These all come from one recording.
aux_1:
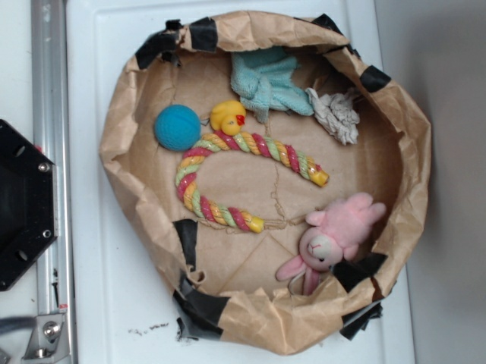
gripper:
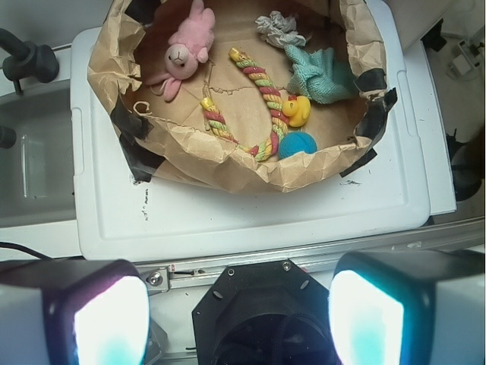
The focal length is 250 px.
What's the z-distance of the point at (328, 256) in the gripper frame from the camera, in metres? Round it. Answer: 0.29m
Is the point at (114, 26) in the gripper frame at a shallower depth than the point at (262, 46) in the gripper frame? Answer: yes
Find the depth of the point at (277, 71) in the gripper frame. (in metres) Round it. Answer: 0.29m
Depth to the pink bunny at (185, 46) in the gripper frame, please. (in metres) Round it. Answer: 0.28m
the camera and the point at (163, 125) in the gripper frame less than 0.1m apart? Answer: no
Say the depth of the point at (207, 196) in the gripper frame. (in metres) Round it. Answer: 0.29m
